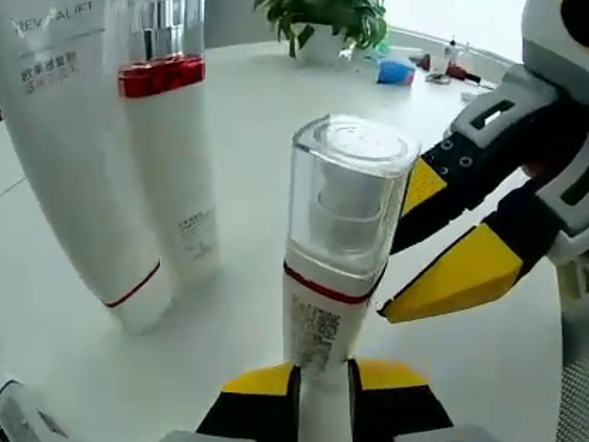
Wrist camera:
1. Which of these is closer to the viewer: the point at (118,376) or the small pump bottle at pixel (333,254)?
The small pump bottle at pixel (333,254) is in front.
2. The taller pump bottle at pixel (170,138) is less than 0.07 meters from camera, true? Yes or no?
No
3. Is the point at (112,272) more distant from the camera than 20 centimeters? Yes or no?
No
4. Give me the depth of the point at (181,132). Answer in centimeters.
Approximately 12.3 centimeters.
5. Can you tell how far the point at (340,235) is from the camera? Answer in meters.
Roughly 0.068 meters.
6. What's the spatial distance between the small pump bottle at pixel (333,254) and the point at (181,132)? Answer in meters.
Estimated: 0.092 meters.
